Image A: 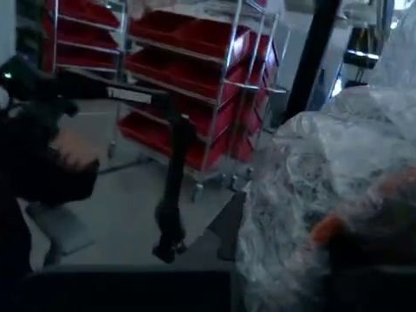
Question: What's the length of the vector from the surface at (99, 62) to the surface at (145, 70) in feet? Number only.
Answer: 2.3

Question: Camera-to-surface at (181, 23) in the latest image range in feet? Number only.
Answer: 7.4

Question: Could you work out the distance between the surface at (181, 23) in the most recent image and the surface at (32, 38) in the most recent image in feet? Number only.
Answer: 4.6

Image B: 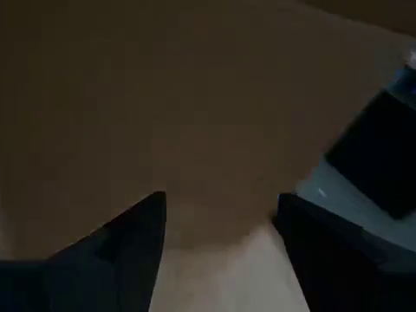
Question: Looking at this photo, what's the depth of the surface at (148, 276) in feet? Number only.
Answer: 0.3

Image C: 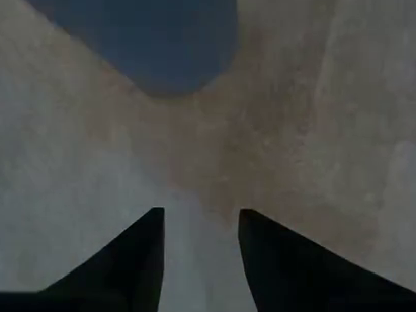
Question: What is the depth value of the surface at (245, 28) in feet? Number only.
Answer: 0.7

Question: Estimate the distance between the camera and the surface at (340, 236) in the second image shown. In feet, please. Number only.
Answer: 0.2

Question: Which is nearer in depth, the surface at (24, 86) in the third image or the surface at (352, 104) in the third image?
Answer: surface at (352, 104) in the third image

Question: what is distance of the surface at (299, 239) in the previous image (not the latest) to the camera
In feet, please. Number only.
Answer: 0.3

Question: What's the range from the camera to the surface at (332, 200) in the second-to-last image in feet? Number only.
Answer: 1.8

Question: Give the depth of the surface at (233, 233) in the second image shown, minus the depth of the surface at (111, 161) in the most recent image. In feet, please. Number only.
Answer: 0.5

